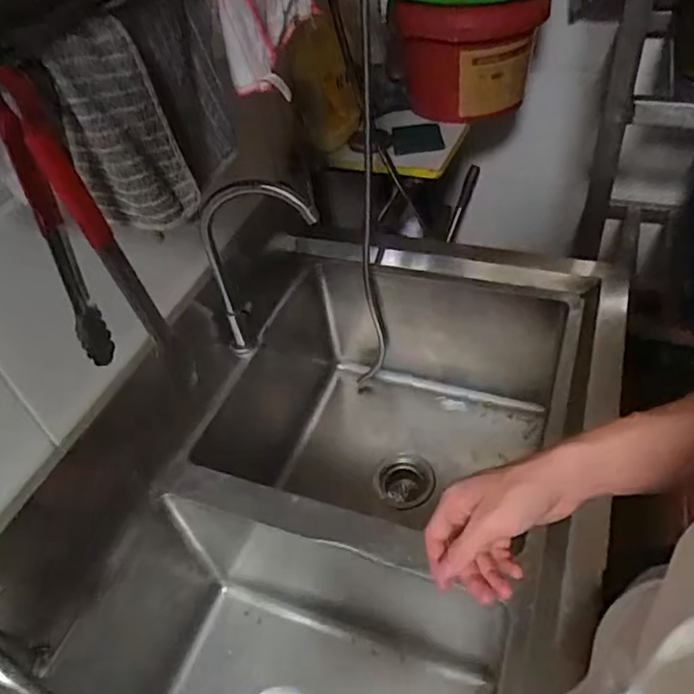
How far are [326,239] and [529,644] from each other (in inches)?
27.75

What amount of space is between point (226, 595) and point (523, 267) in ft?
2.279

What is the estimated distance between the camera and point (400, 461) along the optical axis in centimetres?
109.3

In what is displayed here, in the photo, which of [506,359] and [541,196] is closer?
[506,359]

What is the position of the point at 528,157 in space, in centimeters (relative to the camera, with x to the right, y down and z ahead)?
(48.0, -50.2, 153.8)

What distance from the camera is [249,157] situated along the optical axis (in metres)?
1.079

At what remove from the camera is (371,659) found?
2.814 feet

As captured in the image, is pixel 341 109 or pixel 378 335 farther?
pixel 378 335

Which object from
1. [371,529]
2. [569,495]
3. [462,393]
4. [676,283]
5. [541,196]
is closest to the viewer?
[569,495]

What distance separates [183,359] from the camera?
91.0 cm

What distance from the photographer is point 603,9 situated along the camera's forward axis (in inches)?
49.17

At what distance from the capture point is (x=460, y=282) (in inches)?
39.67

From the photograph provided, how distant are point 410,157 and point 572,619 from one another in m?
0.786

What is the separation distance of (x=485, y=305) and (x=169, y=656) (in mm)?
727

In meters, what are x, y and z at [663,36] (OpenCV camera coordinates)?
(0.576, -0.564, 1.043)

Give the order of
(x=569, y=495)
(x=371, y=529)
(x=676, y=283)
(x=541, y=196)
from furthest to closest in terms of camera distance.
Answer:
(x=541, y=196), (x=676, y=283), (x=371, y=529), (x=569, y=495)

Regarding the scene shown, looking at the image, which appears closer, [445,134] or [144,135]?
[144,135]

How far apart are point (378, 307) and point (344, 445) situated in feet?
0.901

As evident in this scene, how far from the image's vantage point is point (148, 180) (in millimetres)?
466

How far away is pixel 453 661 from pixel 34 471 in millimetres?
595

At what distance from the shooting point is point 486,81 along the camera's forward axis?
1099mm

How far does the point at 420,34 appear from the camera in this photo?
3.547 feet

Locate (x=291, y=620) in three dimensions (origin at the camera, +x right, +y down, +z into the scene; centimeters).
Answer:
(-8.2, 40.4, 89.9)
